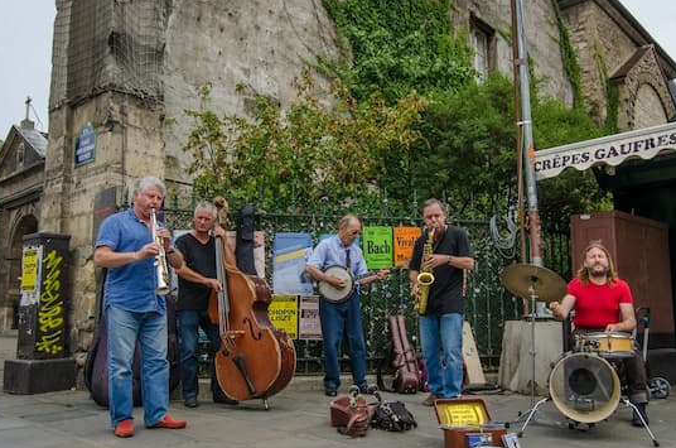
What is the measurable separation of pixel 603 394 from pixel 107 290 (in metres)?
3.79

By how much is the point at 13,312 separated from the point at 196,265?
67.3 feet

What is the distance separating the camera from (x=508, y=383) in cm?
747

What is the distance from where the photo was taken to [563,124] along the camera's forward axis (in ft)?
37.0

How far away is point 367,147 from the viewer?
33.7 ft

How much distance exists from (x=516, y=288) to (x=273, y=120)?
545 centimetres

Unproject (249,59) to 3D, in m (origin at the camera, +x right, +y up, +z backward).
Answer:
(-1.66, 3.06, -11.91)

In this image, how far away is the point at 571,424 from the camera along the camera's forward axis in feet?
16.8

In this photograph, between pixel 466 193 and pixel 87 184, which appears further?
pixel 466 193

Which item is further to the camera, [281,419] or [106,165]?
[106,165]

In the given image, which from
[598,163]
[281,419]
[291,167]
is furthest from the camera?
[291,167]

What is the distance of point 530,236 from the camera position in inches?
317

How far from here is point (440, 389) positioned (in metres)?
6.02

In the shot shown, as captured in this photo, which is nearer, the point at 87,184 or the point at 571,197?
the point at 87,184

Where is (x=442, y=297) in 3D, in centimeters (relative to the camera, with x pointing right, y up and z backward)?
(96, -68, -586)

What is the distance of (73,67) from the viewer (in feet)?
26.5

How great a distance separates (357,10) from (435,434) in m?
11.1

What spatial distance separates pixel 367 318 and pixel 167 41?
5.84 meters

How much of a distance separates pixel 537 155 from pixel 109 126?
5157 millimetres

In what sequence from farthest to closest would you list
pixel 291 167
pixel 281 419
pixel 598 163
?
pixel 291 167 → pixel 598 163 → pixel 281 419

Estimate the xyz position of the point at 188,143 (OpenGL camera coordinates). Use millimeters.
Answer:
(-2374, 1283, -10161)

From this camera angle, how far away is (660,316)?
8078 mm

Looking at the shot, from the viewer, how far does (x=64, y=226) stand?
7853mm
